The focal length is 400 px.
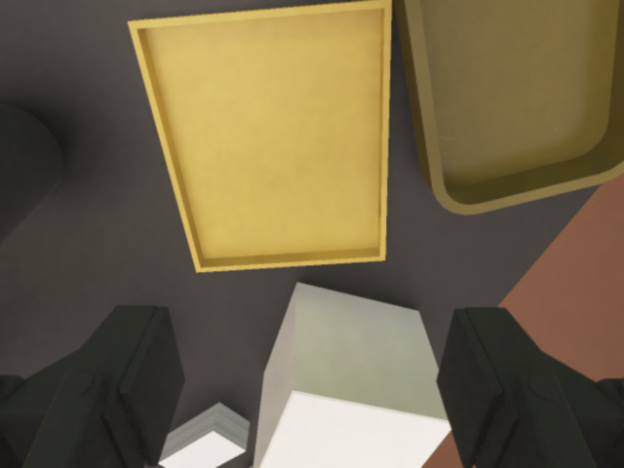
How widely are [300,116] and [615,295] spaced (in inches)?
62.87

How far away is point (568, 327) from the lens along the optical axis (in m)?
1.442

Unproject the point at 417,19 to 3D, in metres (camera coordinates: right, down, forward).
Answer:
(0.038, -0.078, 0.146)

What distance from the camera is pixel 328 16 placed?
16.3 centimetres

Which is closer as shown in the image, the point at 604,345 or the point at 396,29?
the point at 396,29

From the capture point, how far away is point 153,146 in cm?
19.4

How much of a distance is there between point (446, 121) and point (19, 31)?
0.187 metres

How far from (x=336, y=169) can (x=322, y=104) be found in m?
0.032

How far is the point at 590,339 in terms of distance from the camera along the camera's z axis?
147.6 cm

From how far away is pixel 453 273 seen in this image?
23.4cm

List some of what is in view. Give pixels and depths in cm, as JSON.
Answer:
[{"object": "block", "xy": [206, 440], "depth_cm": 27.9}, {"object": "tray", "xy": [274, 131], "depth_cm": 18.7}, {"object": "box", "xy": [349, 386], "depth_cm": 18.3}]

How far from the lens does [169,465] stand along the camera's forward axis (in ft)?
0.967

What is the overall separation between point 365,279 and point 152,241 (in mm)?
122

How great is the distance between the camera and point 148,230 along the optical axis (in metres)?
0.218

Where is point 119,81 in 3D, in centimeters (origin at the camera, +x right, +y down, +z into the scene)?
(-8.5, -6.7, 17.8)

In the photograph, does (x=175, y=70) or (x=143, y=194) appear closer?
(x=175, y=70)

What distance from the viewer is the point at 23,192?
0.536 ft

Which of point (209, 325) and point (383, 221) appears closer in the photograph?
point (383, 221)
